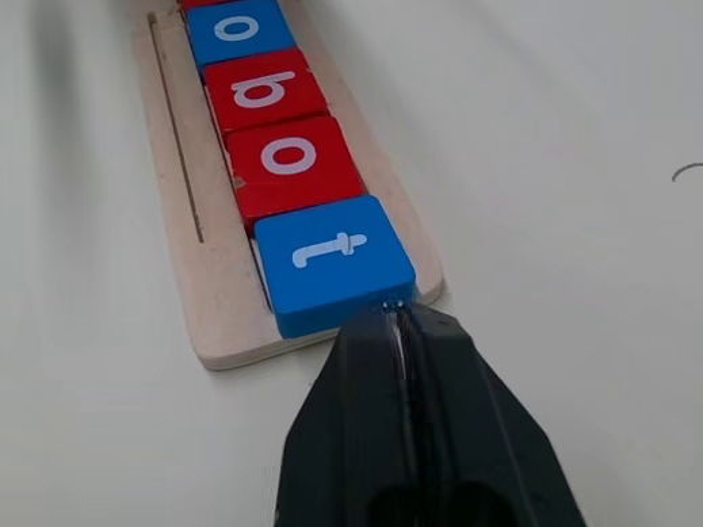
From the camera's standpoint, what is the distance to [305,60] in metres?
0.159

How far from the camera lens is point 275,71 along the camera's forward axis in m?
0.156

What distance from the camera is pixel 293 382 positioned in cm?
11.5

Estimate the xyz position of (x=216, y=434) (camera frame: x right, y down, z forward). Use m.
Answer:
(-0.028, 0.035, 0.109)

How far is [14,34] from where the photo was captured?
185mm

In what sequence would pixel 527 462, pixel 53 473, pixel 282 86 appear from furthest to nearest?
pixel 282 86, pixel 53 473, pixel 527 462

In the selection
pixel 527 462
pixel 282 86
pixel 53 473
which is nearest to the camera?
pixel 527 462

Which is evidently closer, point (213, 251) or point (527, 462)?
point (527, 462)

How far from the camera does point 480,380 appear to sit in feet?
0.235

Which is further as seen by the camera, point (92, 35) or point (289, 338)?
point (92, 35)

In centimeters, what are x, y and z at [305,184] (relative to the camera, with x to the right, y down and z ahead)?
(-1.1, -1.9, 12.9)

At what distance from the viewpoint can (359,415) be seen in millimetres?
66

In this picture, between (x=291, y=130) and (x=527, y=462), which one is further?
(x=291, y=130)

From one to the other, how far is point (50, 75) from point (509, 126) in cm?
14.8

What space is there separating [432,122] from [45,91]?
0.124 metres

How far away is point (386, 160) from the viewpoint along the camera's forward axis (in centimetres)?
14.7

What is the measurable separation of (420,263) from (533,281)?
0.026 meters

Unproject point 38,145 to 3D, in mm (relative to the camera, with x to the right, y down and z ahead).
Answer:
(-93, -35, 157)

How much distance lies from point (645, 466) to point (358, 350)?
2.67 inches

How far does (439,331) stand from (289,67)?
0.352 ft

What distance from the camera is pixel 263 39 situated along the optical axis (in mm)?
165

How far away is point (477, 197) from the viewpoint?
0.140m

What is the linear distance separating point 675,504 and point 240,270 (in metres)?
0.100
